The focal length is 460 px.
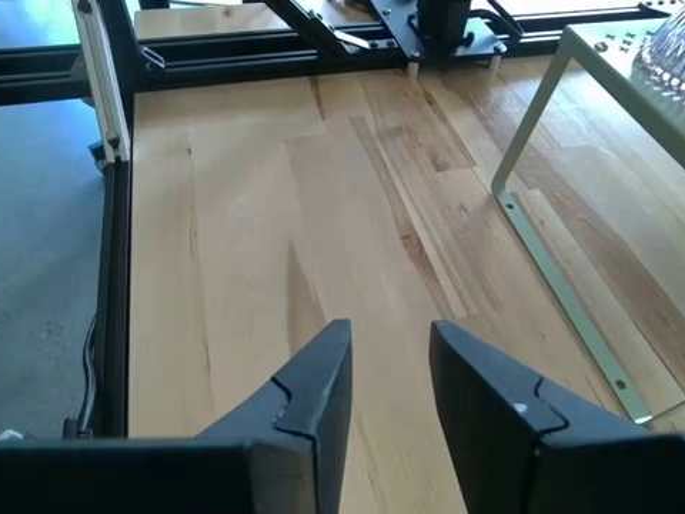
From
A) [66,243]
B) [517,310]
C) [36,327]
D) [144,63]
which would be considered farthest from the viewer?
[66,243]

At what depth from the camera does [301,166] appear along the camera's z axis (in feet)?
1.431

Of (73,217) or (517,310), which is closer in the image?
(517,310)

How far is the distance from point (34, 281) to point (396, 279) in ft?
4.315

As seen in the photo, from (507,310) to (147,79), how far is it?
425mm

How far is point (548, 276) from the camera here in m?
0.367

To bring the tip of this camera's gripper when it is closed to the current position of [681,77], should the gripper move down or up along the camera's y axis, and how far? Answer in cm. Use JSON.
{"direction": "up", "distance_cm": 12.5}

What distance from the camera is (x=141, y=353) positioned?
315mm

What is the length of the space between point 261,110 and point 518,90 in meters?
0.296

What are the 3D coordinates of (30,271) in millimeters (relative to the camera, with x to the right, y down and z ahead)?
(-889, 43, 1332)

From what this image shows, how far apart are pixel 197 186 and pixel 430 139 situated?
232 millimetres

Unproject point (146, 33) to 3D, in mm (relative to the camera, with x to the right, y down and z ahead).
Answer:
(-237, -270, 561)

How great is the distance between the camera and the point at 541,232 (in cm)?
39.8

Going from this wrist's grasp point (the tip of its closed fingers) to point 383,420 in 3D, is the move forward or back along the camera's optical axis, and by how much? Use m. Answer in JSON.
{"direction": "forward", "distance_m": 0.184}

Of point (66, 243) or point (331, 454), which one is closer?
point (331, 454)

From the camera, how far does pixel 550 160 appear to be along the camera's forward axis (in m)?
0.457

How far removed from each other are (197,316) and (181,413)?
0.070 meters

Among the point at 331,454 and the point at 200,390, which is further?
the point at 200,390

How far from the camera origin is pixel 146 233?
14.92 inches

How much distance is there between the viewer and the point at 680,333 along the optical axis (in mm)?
340

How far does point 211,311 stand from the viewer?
0.336 meters

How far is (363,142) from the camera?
461mm

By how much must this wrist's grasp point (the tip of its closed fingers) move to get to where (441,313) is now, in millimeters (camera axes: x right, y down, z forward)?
(61, 23, 235)

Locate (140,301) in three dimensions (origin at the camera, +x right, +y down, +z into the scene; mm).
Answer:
(-147, 33, 339)

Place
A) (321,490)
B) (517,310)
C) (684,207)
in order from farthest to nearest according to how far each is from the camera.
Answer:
(684,207) → (517,310) → (321,490)

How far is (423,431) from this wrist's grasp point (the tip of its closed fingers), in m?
0.206

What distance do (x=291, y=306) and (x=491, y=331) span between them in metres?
0.147
